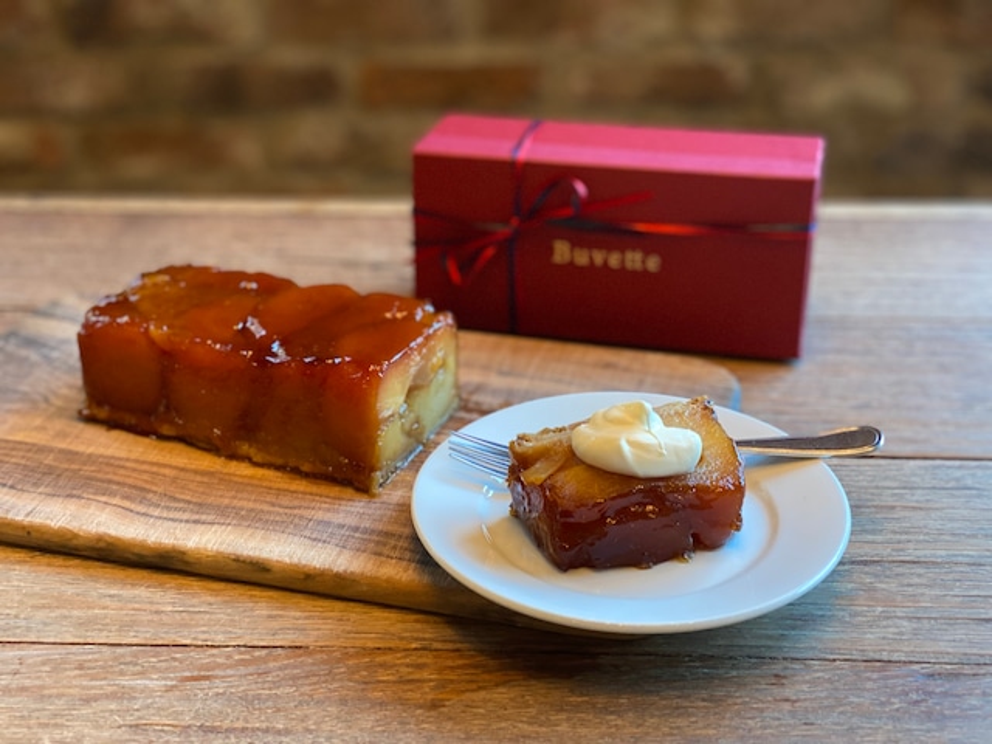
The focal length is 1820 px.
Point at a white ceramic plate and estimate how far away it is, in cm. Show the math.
Location: (659, 591)
Edge pixels: (414, 526), (845, 547)
Size in pixels = √((845 - 414)² + (547 - 526)²) = 432 px
Actual size ≈ 17.5 cm
Distance from the camera = focal length · actual size / size in pixels = 1820 · 17.5 / 432 = 73.7 cm
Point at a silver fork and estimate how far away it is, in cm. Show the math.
Location: (764, 445)
Edge pixels: (448, 451), (882, 442)
Size in pixels = √((882 - 448)² + (451 - 442)²) = 434 px
Actual size ≈ 19.2 cm
Distance from the camera = focal length · actual size / size in pixels = 1820 · 19.2 / 434 = 80.5 cm
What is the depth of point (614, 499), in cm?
72.6
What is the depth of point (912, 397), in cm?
91.2
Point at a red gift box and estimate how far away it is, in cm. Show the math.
Location: (619, 233)
Edge pixels: (414, 211), (808, 251)
Size in pixels = √((808 - 414)² + (251 - 211)²) = 396 px
Actual size ≈ 20.7 cm
Distance from the camera = focal length · actual size / size in pixels = 1820 · 20.7 / 396 = 95.1 cm
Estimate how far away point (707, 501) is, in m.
0.734
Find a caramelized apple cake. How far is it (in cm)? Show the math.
Location: (272, 369)
Edge pixels: (79, 344), (454, 394)
Size in pixels = √((454 - 79)² + (394 - 344)²) = 378 px
Actual size ≈ 17.6 cm
Distance from the camera = focal length · actual size / size in pixels = 1820 · 17.6 / 378 = 84.7 cm
